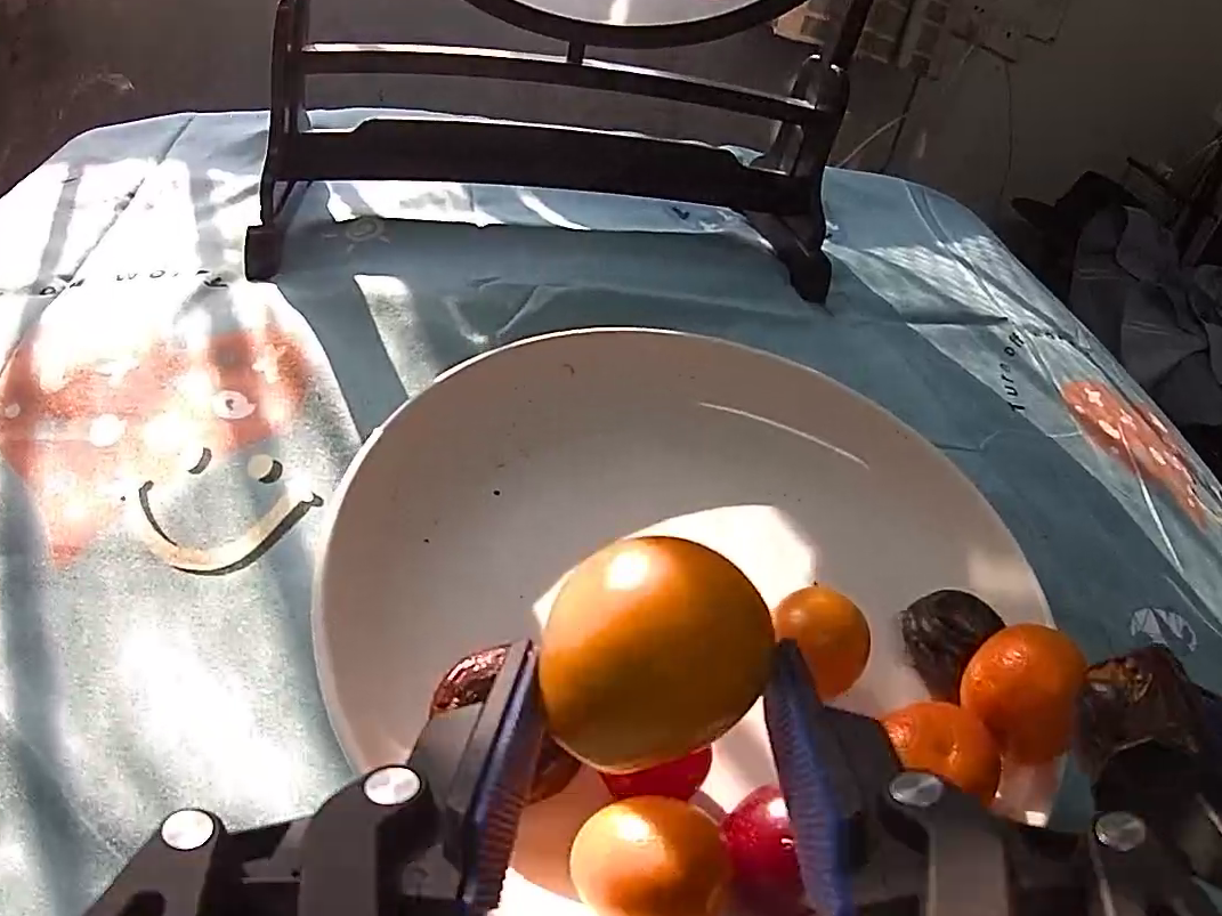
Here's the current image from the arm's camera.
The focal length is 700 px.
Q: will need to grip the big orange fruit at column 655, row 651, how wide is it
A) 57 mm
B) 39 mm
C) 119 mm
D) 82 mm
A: B)
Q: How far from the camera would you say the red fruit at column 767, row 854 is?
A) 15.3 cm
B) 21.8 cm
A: A)
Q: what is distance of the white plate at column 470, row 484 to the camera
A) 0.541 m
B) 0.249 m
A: B)
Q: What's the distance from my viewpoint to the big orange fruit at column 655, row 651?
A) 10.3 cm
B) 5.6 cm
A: A)
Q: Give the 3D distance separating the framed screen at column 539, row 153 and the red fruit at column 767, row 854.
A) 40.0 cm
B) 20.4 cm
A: A)
